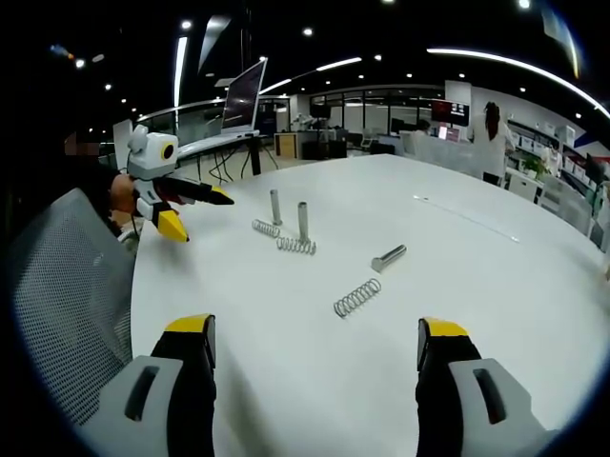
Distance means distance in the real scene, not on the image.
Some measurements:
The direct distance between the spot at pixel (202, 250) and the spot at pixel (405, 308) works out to 0.28 m.
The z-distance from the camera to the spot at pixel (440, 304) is 0.17 m.
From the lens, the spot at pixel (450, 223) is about 0.33 m away.
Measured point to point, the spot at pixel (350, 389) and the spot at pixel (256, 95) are 0.65 m apart.
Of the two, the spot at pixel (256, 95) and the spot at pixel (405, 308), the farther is the spot at pixel (256, 95).
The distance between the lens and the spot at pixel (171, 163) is 0.24 m.
